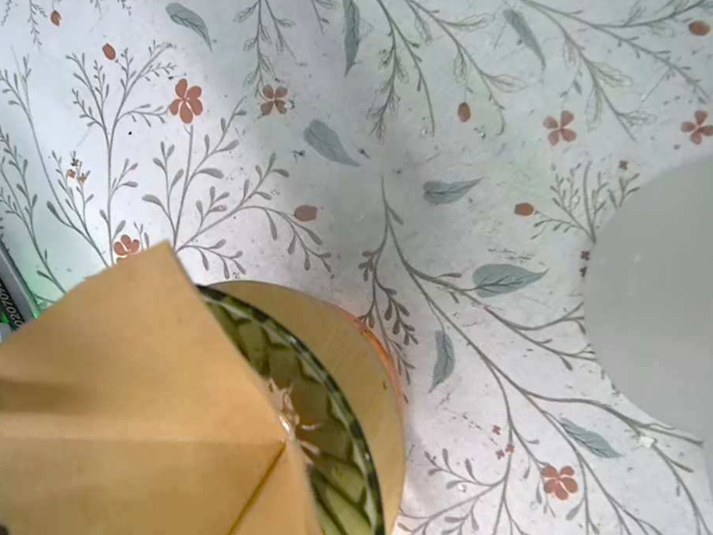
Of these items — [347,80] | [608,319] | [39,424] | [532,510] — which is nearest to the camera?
[39,424]

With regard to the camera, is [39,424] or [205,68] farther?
[205,68]

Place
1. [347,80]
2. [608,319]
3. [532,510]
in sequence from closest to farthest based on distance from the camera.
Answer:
1. [608,319]
2. [532,510]
3. [347,80]

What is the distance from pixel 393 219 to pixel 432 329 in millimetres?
52

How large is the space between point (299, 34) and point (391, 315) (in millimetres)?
134

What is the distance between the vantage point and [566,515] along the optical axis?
0.234 metres

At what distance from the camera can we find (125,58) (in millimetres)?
277

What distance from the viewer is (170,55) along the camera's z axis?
0.273 meters

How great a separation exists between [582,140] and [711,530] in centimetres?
16.7

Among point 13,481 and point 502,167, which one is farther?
point 502,167

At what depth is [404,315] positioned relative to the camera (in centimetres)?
24.9

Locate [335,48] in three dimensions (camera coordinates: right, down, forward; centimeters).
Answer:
(-1.1, -9.7, 26.1)

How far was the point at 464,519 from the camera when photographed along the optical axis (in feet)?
0.786

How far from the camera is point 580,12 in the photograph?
0.246m

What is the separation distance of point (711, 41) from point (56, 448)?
0.279 meters

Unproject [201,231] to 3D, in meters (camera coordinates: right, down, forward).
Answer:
(-0.079, -0.016, 0.266)

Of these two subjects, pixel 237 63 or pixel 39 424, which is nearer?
pixel 39 424

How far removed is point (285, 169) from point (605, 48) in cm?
15.0

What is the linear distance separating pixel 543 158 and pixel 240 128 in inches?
5.65

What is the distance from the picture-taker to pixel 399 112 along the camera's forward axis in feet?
0.836

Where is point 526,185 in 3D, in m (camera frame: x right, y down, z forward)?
(0.075, -0.033, 0.245)

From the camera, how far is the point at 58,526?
10.2 cm

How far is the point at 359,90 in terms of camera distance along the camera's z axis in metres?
0.258
